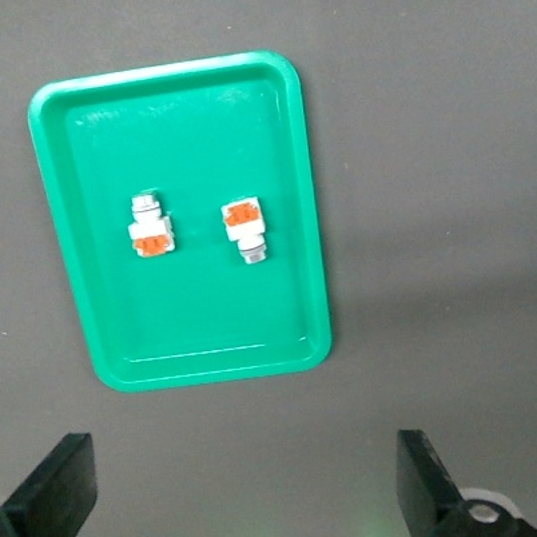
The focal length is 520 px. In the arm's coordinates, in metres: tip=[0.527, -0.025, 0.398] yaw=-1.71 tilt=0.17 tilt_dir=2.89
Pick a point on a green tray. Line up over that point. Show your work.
Green tray: at (206, 134)
Spot straight below the gripper: (277, 232)
Gap right in the picture: about -0.070 m
Gap up in the picture: about 0.103 m
Picture right, in the arm's axes = (cos(yaw), sin(yaw)) = (cos(-1.71), sin(-1.71)) = (-0.139, -0.990)
Picture up, in the arm's axes = (-sin(yaw), cos(yaw)) = (0.990, -0.139)
Move = gap right * picture right + gap up * picture up = -0.070 * (-0.139, -0.990) + 0.103 * (0.990, -0.139) = (0.112, 0.055) m
Target = tip + move = (0.527, -0.025) + (0.112, 0.055) = (0.639, 0.030) m
Distance to move = sqrt(0.112^2 + 0.055^2) = 0.125 m
Lined up before moving (within 0.02 m)? 0.125 >= 0.02, so no
